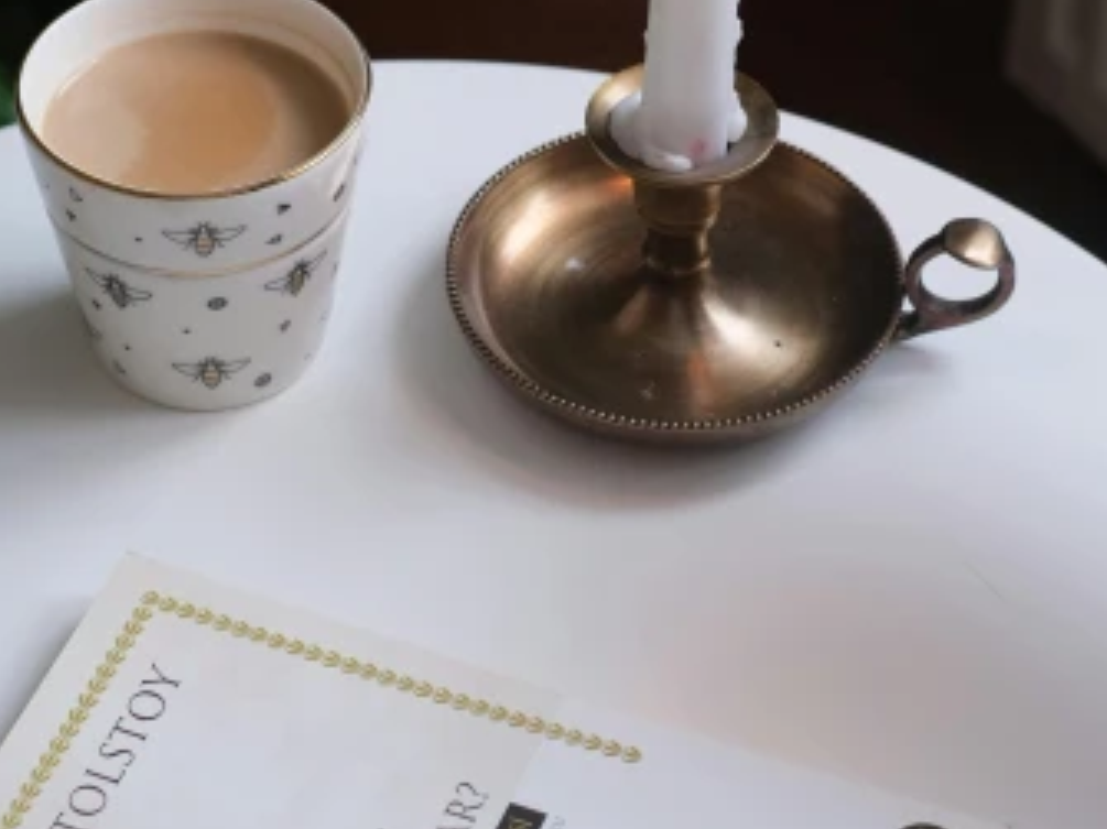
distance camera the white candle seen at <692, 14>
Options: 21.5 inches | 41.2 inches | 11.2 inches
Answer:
41.2 inches
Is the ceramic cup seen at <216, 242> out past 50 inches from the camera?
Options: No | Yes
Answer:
No
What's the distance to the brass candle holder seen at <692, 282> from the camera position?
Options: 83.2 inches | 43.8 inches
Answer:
43.8 inches
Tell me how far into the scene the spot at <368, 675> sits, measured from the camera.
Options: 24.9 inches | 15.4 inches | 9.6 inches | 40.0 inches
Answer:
40.0 inches
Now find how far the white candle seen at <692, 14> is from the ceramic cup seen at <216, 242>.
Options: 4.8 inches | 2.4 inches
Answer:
4.8 inches
